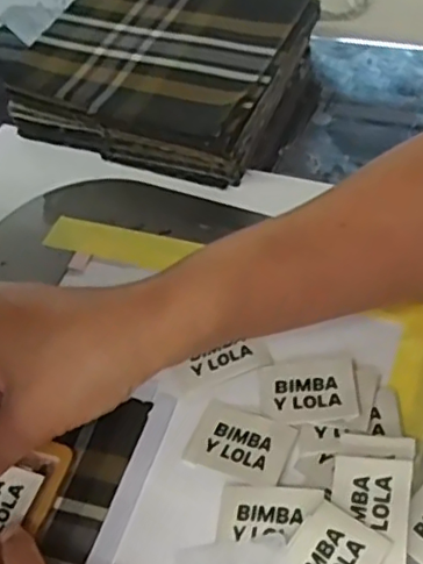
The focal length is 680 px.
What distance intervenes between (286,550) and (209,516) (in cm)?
4.0

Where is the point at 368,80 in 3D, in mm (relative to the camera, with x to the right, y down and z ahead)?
(110, -139, 476)

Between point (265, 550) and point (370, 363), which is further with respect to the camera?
point (370, 363)

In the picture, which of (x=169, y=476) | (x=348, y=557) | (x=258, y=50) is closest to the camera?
(x=348, y=557)

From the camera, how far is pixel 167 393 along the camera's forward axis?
34.9cm

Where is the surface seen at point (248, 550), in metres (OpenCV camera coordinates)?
(0.016, 0.118, 0.289)

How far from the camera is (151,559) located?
0.30 meters

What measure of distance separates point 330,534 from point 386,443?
50 millimetres

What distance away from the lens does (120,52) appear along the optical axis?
0.47m

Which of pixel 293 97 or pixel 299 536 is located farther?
pixel 293 97

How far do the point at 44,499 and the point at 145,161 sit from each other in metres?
0.22

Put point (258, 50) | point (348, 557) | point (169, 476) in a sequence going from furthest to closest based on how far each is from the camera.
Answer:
1. point (258, 50)
2. point (169, 476)
3. point (348, 557)

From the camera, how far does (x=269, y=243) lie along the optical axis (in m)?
0.30

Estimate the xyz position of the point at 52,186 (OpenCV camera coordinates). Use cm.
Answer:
(-10.5, -6.3, 46.6)

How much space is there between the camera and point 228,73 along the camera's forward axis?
0.44 m

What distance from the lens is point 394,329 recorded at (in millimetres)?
349

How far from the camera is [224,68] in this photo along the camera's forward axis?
443 millimetres

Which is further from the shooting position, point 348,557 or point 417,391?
point 417,391

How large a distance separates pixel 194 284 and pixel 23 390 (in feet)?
0.28

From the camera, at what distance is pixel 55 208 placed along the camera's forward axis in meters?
0.45

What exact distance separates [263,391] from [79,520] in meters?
0.11

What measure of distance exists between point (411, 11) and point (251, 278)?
1.186 ft

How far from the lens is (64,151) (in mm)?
481
